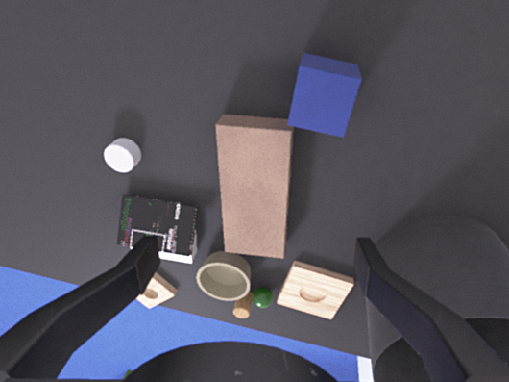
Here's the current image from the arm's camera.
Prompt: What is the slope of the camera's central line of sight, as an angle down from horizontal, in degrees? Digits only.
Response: 56

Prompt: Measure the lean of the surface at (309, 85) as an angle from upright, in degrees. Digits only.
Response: 90

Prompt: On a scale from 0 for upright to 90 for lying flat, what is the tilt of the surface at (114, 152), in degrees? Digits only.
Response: 90

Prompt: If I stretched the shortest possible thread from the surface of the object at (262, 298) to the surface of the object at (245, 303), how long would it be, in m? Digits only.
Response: 0.008

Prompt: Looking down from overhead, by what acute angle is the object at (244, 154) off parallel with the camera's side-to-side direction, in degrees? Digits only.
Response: 90

